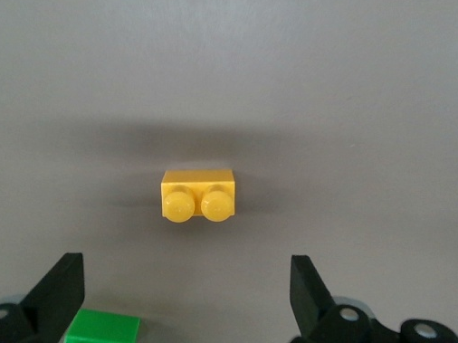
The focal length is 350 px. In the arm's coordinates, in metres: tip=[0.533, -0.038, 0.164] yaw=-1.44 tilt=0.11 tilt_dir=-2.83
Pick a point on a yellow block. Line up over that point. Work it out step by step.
Yellow block: at (198, 194)
Where the gripper would land: (195, 160)
Offset right in the picture: about 0.002 m
Offset up in the picture: about -0.019 m
Picture right, in the arm's axes = (cos(yaw), sin(yaw)) = (cos(-1.44), sin(-1.44)) = (0.130, -0.991)
Picture up, in the arm's axes = (-sin(yaw), cos(yaw)) = (0.991, 0.130)
Move = offset right * picture right + offset up * picture up = 0.002 * (0.130, -0.991) + (-0.019) * (0.991, 0.130) = (-0.019, -0.004) m
Target = tip + move = (0.533, -0.038) + (-0.019, -0.004) = (0.514, -0.042) m
Distance to move = sqrt((-0.019)^2 + (-0.004)^2) = 0.019 m
Lined up before the move (within 0.02 m)? 0.019 < 0.02, so yes
